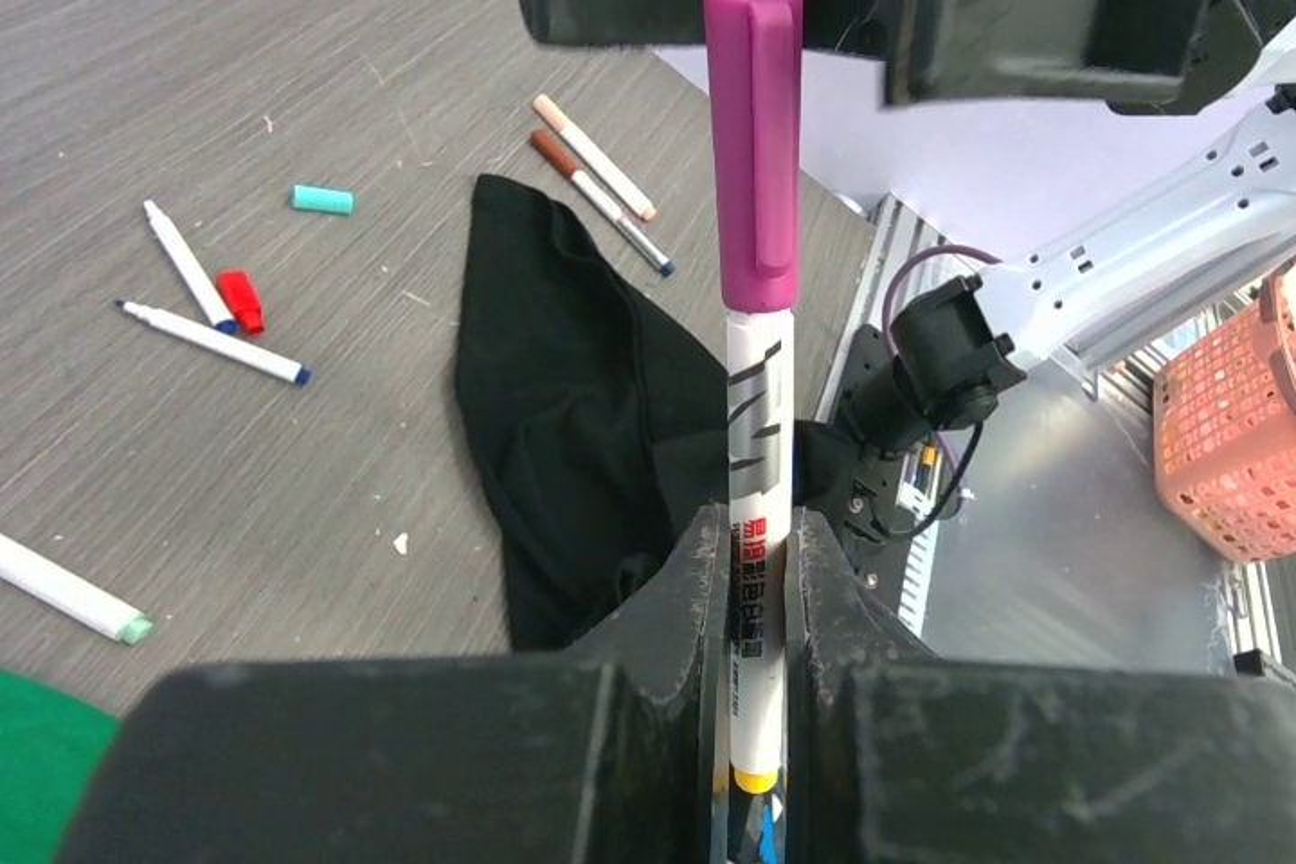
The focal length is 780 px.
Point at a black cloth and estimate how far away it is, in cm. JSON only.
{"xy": [591, 386], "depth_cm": 47.5}
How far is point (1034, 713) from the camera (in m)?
0.033
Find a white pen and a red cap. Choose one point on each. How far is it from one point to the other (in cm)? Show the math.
White pen: pixel (166, 233), depth ≈ 38.8 cm
Red cap: pixel (236, 288), depth ≈ 39.2 cm
Offset in the image plane ≈ 4.3 cm
Depth offset = 39.2 − 38.8 = 0.4 cm
Total distance = √(offset in the image plane² + depth offset²) = √(4.3² + 0.4²) = 4.3 cm
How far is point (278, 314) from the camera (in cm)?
40.6
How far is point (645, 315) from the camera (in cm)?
50.1
